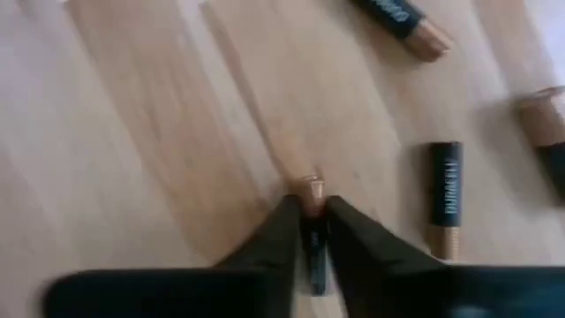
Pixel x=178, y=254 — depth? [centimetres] It's about 10.4cm away.
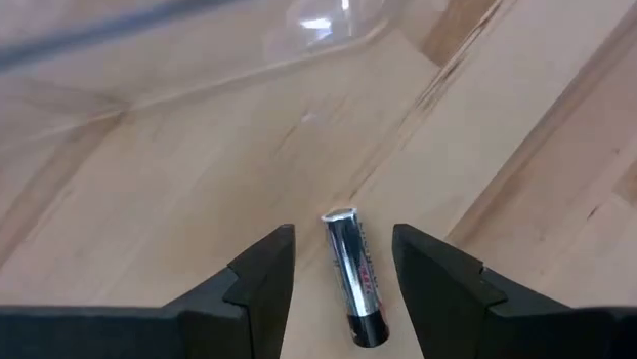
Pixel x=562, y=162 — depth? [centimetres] It's about 12.9cm away.
